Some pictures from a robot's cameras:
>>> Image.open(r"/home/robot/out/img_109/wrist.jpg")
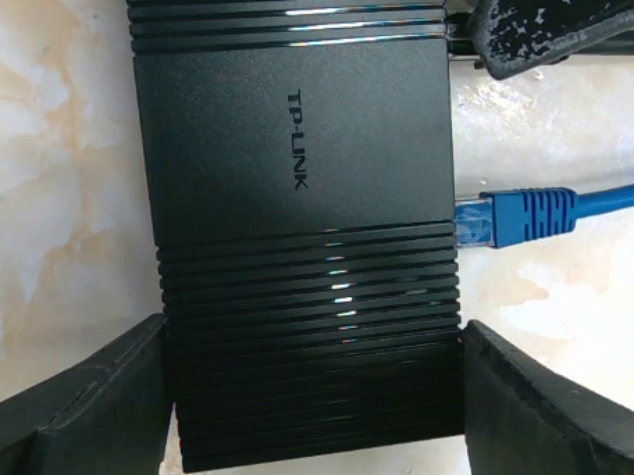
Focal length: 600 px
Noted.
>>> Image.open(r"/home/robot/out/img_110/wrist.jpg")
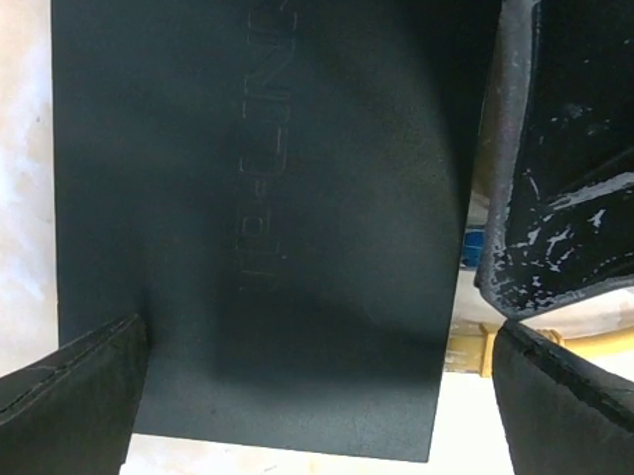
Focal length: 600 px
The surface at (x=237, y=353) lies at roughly one hundred fifty-two millimetres from the camera.
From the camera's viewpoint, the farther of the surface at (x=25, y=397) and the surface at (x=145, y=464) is the surface at (x=145, y=464).
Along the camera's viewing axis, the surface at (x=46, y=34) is one hundred sixty-one millimetres out.
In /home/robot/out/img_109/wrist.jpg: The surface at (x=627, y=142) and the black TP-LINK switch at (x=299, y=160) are ninety-seven millimetres apart.
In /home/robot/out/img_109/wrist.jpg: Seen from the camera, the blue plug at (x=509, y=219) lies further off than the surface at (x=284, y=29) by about twenty-one millimetres.
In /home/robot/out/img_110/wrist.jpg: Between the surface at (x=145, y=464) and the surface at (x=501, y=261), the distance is one hundred thirty-three millimetres.
